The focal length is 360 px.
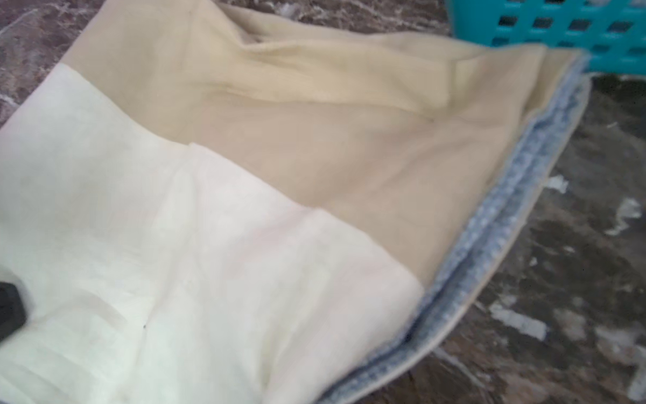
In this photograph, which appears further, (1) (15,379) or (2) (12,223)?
(2) (12,223)

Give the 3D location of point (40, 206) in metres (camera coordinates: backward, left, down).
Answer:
(-0.148, 0.128, 0.001)

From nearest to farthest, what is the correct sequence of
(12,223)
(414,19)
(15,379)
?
(15,379), (12,223), (414,19)

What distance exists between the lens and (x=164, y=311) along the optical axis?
0.438 ft

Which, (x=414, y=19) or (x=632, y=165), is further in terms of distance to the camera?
(x=414, y=19)

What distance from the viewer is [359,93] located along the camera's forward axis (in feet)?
0.492

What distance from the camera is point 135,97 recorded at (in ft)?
0.546

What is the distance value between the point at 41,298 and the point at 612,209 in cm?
22.5

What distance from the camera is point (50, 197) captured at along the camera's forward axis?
0.149 m

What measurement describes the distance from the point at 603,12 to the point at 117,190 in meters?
0.189

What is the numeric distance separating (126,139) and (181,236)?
5.6 centimetres

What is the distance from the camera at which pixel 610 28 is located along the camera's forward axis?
13.9 cm

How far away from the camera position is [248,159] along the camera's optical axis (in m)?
0.149

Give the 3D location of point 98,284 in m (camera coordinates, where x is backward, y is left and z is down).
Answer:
(-0.143, 0.097, 0.033)

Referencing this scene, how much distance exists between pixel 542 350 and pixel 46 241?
0.655ft

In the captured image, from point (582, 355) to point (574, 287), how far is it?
0.022 m

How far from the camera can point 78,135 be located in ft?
0.521

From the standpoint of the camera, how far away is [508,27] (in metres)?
0.147

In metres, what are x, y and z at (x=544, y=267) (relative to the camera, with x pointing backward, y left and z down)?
(-0.146, -0.081, 0.023)

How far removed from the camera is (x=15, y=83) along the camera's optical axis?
24.1cm

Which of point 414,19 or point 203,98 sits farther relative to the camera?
point 414,19

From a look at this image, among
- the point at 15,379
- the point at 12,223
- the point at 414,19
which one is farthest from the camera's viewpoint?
the point at 414,19

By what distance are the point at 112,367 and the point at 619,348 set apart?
18.4cm
